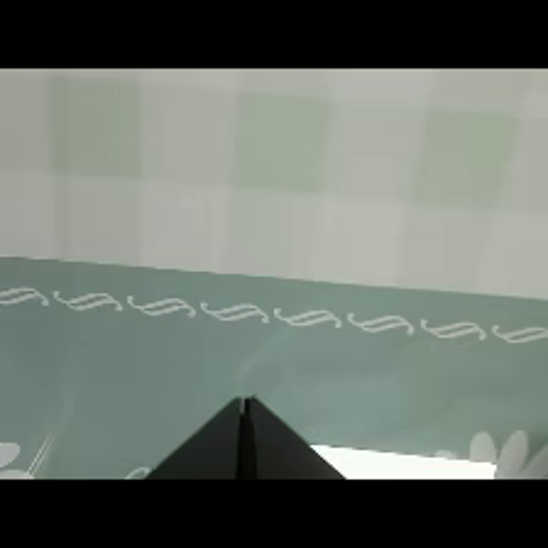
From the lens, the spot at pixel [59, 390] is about 29.7 centimeters away.
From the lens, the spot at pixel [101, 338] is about 28.7 centimeters away.
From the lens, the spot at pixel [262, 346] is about 28.9 centimeters away.
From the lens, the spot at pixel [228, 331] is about 28.6 centimeters away.
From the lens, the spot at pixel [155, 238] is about 26.8 centimeters away.
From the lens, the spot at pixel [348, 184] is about 25.8 centimeters away.
